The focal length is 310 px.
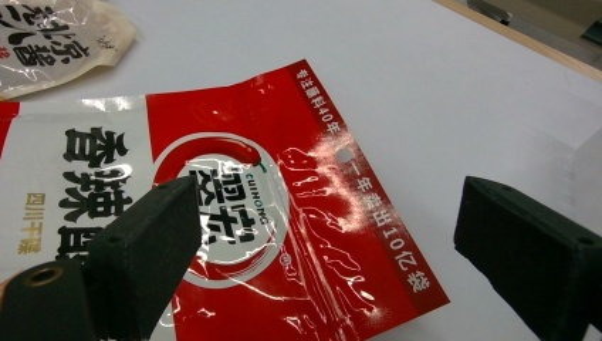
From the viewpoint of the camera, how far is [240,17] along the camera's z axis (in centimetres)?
24.8

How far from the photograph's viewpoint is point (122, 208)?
13.6cm

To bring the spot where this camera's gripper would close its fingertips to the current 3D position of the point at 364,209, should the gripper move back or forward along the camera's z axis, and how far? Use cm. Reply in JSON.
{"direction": "forward", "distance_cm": 3.1}

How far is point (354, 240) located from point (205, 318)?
68 millimetres

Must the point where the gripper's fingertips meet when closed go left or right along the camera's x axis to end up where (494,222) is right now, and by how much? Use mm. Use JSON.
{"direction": "right", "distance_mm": 42}

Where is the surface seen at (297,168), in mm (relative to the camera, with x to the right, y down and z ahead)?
(-1, -1, 158)

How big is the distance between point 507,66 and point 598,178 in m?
0.144

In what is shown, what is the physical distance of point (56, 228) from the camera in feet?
0.395

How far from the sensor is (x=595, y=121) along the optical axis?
260mm

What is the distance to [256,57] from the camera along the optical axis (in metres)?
0.222

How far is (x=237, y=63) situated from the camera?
0.705 feet

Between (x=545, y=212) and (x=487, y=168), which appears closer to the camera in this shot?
(x=545, y=212)

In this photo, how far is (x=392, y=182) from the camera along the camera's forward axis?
7.06 inches

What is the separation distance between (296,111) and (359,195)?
0.207 feet

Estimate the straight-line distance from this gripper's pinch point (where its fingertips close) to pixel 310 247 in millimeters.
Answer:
36

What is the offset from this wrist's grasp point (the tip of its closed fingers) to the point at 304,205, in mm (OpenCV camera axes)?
(-7, 10, 35)

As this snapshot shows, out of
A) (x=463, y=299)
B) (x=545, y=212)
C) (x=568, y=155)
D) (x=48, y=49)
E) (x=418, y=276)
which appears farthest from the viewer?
(x=568, y=155)

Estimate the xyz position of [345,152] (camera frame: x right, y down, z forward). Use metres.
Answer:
(0.023, -0.009, 0.159)

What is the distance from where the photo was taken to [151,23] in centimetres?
22.2

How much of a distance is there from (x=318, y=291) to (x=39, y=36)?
21.2 centimetres

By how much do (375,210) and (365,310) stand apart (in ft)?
0.141

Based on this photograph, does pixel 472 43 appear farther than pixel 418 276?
Yes

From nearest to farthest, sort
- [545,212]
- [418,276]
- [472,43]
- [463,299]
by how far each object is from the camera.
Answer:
[545,212]
[418,276]
[463,299]
[472,43]

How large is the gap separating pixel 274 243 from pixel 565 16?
1.422 metres

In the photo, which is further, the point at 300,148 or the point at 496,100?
the point at 496,100

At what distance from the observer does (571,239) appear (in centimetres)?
6.2

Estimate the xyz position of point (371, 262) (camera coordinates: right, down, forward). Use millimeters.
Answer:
(30, 39, 131)
